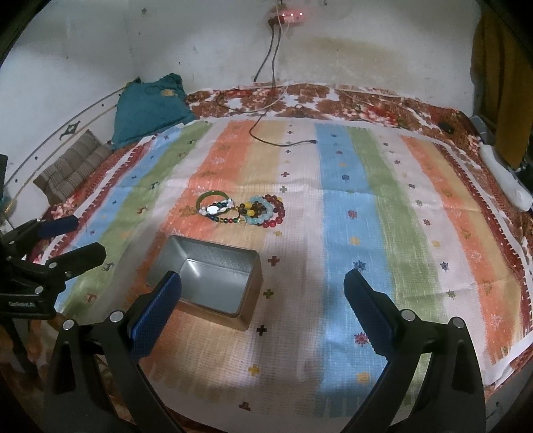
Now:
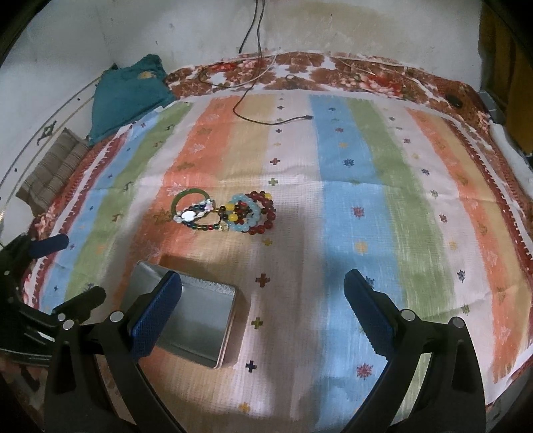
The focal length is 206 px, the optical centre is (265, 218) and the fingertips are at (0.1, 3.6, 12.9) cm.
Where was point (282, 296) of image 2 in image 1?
[290, 274]
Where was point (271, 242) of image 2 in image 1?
[281, 233]
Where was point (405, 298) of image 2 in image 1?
[393, 283]
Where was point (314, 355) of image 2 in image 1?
[317, 323]
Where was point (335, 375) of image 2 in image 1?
[336, 340]
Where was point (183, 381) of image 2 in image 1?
[196, 346]
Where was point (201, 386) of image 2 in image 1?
[214, 350]
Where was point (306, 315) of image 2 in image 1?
[310, 290]
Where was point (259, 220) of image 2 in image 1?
[271, 216]
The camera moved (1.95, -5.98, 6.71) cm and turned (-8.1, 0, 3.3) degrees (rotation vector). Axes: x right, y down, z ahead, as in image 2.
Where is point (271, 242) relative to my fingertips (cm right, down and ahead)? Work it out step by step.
Same point in image 1: (281, 233)
Lens distortion: small
Without the rotation = (281, 233) rotated by (8.1, 0, -3.3) degrees = (281, 203)
Parallax in y = 203 - 242 = -39 px
Pixels from centre = 203 - 218 = -15 px
Depth = (focal length · move down - pixels from centre · move ahead) / parallax = (206 · (-5.98) - (-15) · 6.71) / (-39) = (-1231.88 - (-100.65)) / (-39) = -1131.23 / (-39) = 29.0 cm
Right of the camera = (x - centre x) · depth / focal length = (271 - 265) · 29.0 / 206 = 0.8 cm
Down from the camera = (y - centre y) · depth / focal length = (242 - 218) · 29.0 / 206 = 3.4 cm
Offset = (right, down, depth) - fingertips = (0.8, 3.4, 29.0) - (0.1, 3.6, 12.9) = (0.7, -0.2, 16.1) cm
Between the fingers? no
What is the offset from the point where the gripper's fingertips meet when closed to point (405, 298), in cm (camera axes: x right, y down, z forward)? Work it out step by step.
Same point in image 1: (393, 283)
Lens distortion: too large to triangulate
Depth by eye ≈ 21.7 cm
Right of the camera ≈ 19.0 cm
Down from the camera ≈ 11.0 cm
Offset = (right, down, depth) - fingertips = (19.0, 11.0, 21.7) - (0.1, 3.6, 12.9) = (18.9, 7.4, 8.8) cm
Between the fingers? no
